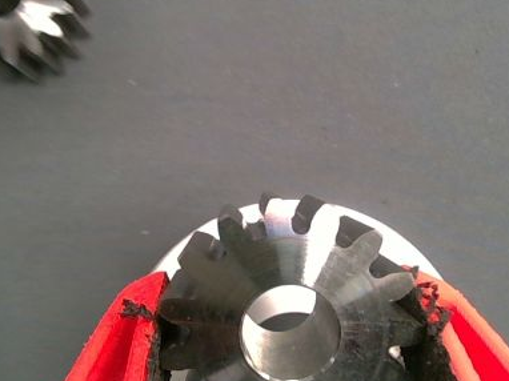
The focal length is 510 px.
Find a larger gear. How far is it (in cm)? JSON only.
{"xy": [288, 327], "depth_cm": 8.5}
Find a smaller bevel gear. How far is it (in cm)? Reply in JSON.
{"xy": [15, 4], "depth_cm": 19.7}
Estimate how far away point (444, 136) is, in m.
0.207
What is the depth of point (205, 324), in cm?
8.1
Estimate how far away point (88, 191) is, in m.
0.207
